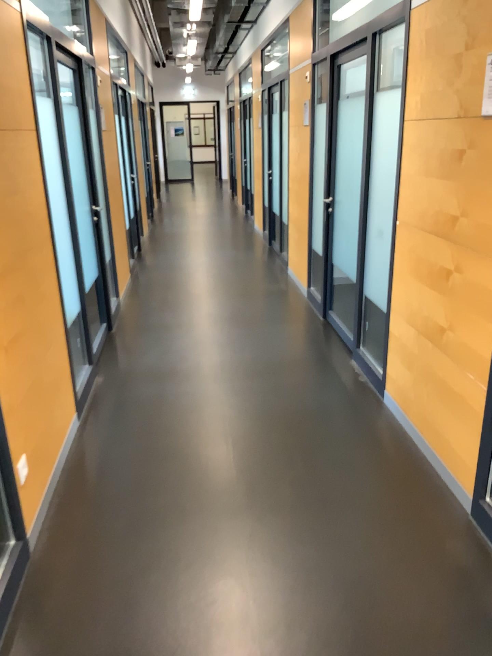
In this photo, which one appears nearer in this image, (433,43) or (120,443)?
(433,43)

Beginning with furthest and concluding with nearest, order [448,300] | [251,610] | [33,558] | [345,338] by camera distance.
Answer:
[345,338], [448,300], [33,558], [251,610]

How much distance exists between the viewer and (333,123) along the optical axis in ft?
14.3

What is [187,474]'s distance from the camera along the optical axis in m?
2.64

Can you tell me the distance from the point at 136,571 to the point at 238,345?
2288mm

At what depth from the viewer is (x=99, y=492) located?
2.52 m

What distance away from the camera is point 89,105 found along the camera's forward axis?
4.16m

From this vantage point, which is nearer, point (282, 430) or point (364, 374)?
point (282, 430)

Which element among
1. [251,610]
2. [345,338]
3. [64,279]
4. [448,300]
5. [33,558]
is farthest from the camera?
[345,338]

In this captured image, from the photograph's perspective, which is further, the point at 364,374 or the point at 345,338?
the point at 345,338

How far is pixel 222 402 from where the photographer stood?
10.9ft

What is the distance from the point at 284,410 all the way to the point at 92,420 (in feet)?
3.65

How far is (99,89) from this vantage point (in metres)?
4.57

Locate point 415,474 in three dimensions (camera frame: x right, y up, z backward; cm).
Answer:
(80, -72, -260)

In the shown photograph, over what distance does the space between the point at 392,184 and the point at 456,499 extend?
178 centimetres

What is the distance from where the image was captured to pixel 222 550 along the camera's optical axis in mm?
2145

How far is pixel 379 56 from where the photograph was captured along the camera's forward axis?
332cm

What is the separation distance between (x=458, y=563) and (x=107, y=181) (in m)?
3.78

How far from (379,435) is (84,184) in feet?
8.97

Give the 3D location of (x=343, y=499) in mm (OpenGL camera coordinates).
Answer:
(435, -791, -2428)

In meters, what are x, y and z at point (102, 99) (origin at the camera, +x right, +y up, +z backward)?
(-1.20, 1.86, -4.61)

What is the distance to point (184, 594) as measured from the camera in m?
1.95

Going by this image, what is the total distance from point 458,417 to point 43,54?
286 centimetres
